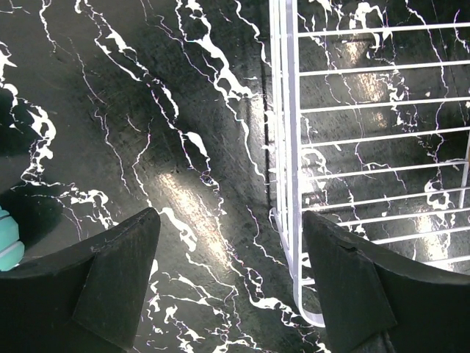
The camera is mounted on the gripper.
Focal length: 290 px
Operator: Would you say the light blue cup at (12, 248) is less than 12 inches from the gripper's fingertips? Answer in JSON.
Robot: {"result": true}
